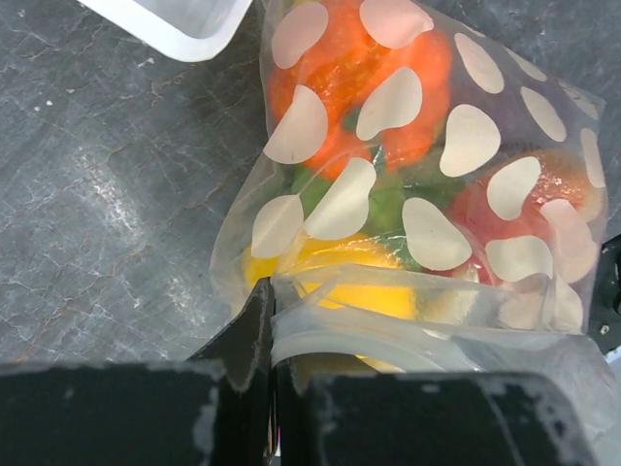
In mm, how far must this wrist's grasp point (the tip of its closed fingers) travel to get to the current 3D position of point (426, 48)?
103

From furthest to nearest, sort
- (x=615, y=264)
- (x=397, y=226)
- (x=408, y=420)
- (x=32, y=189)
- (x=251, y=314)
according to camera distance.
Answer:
1. (x=615, y=264)
2. (x=32, y=189)
3. (x=397, y=226)
4. (x=251, y=314)
5. (x=408, y=420)

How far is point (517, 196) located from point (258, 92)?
15.9 centimetres

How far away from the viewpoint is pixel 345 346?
3.46 inches

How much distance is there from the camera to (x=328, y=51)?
0.159 metres

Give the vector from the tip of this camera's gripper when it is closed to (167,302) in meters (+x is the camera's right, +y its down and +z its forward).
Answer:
(-0.084, 0.028, 0.128)

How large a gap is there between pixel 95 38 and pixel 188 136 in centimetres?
7.1

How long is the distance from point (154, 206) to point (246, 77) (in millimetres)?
97

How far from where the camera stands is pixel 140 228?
0.257m

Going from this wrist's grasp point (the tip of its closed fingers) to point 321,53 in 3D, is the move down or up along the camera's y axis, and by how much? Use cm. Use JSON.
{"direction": "up", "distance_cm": 8.7}

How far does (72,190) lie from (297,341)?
8.20 inches

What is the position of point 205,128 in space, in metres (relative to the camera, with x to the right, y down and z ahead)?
(-0.064, -0.064, 0.252)

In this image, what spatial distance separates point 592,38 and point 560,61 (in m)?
0.030

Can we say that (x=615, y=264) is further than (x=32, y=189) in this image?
Yes

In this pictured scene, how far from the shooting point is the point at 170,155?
25.0 centimetres

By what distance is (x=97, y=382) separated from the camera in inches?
1.24

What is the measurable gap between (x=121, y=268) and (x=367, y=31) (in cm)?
20.1

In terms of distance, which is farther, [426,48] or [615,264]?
[615,264]

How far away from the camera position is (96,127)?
23.3cm

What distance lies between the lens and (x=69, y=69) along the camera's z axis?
0.220 metres

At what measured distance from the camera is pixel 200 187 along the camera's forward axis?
0.858ft

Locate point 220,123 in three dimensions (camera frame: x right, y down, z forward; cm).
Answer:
(-5.5, -6.7, 25.4)

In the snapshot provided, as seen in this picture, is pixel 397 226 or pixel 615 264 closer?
pixel 397 226

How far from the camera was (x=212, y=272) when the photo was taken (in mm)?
278

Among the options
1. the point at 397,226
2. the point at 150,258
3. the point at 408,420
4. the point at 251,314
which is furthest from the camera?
the point at 150,258

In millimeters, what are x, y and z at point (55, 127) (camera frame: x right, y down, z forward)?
(-144, -60, 226)

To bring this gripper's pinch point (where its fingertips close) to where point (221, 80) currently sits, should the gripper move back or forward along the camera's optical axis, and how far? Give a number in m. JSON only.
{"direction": "forward", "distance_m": 0.098}
